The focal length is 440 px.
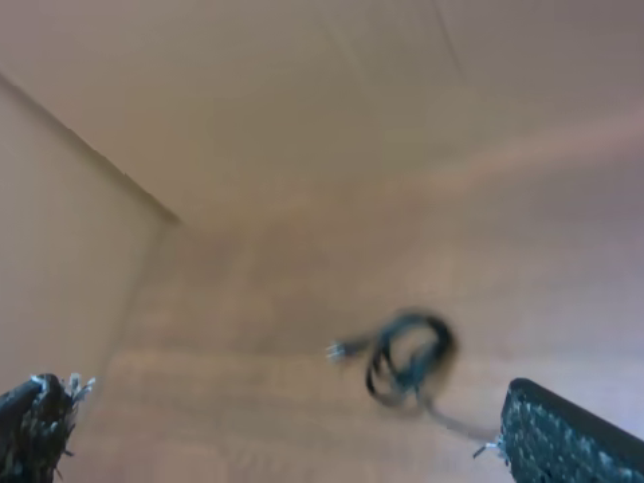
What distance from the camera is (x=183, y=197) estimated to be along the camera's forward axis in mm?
1104

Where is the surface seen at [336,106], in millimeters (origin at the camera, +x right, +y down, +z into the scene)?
(23, -233, 754)

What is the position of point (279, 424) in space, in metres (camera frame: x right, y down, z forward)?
(-0.066, 0.282, 0.669)

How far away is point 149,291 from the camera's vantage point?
107.5cm

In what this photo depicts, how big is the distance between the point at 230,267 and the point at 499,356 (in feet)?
1.907

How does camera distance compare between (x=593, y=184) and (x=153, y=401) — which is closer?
(x=593, y=184)

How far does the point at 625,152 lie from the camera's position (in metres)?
0.607

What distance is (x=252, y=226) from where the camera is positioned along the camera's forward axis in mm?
984

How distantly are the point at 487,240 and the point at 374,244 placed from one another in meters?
0.187

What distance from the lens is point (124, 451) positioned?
82.2cm

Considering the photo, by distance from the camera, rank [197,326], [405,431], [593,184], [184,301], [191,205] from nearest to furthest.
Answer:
[405,431]
[593,184]
[197,326]
[184,301]
[191,205]

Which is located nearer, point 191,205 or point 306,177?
point 306,177

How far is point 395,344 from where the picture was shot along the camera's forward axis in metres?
0.638

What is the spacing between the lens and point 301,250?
0.851 m

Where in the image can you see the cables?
(412,356)

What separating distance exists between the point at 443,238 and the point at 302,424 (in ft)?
1.165

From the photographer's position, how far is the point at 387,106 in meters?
0.731

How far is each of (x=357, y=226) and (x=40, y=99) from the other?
73.0 centimetres
